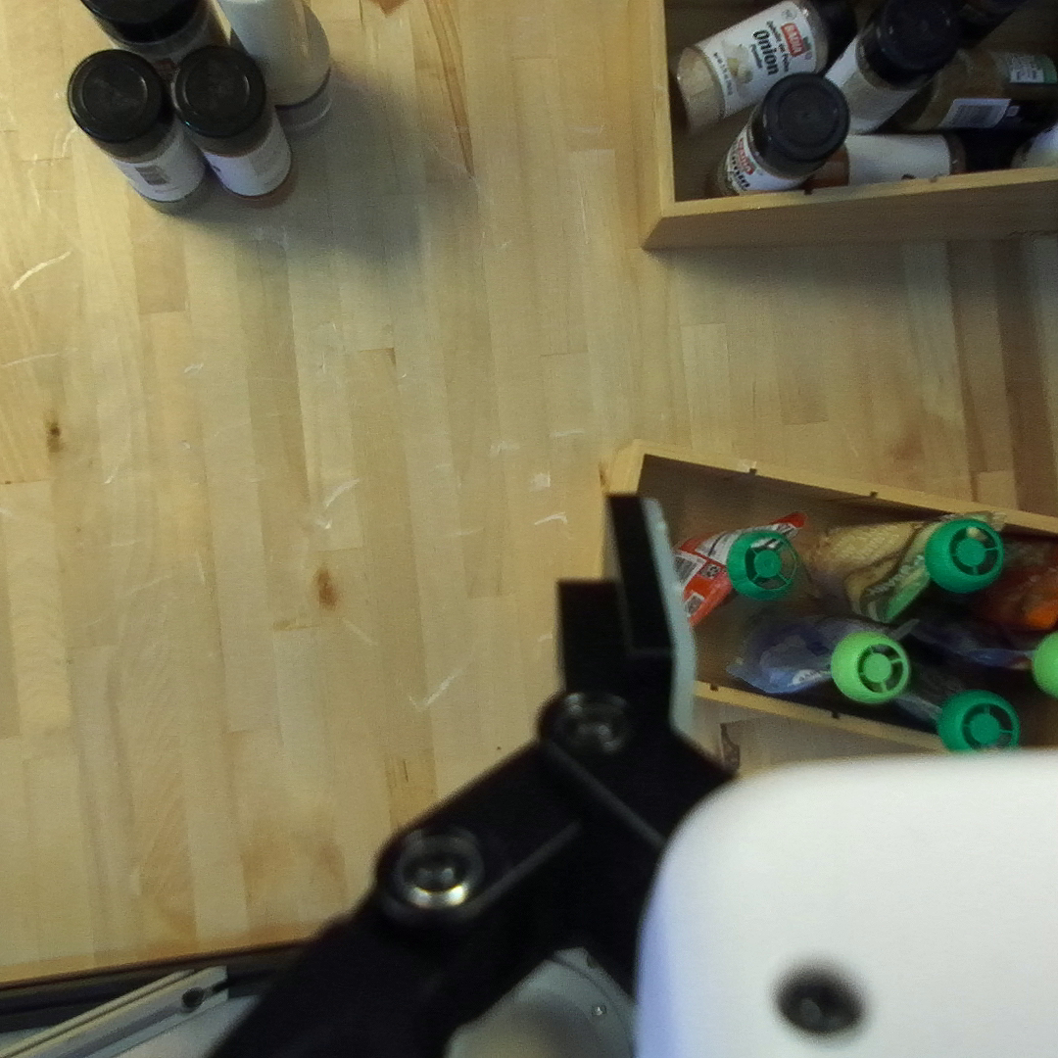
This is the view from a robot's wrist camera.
**Question:** Please report the distance between the lens and the wooden box located at 893,211.
a. 12 inches
b. 22 inches
**Answer:** b

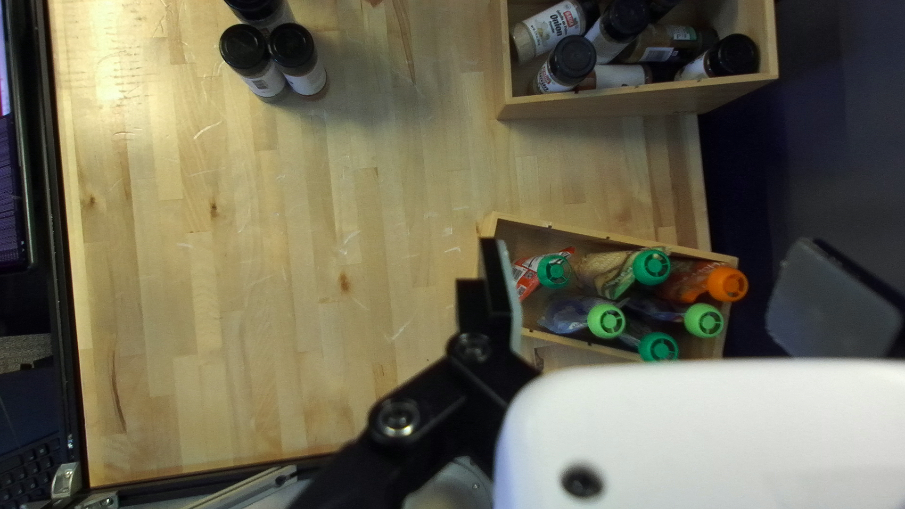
**Question:** Please report the distance between the lens and the bottle located at 243,52.
a. 28 inches
b. 19 inches
**Answer:** b

